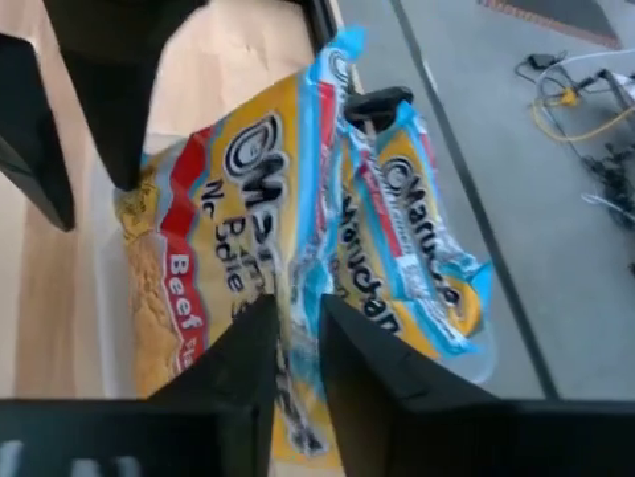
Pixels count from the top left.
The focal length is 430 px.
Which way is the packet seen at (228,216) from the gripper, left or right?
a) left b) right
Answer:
a
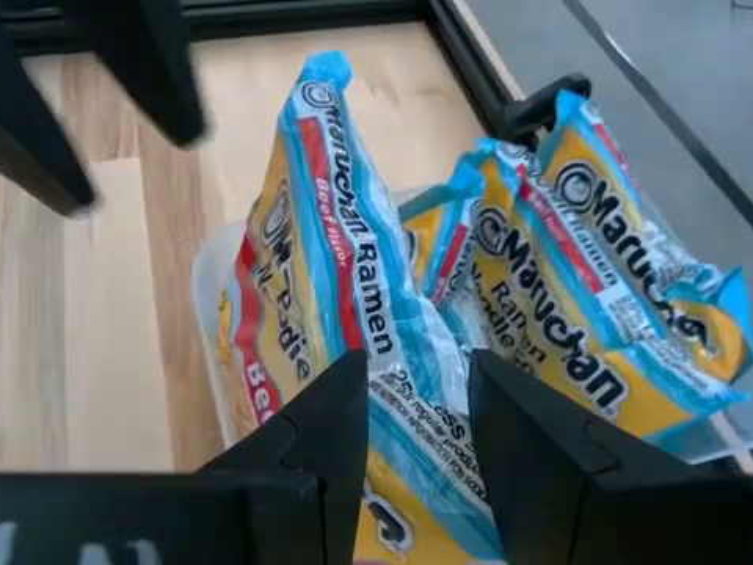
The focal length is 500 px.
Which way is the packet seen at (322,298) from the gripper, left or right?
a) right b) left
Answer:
b
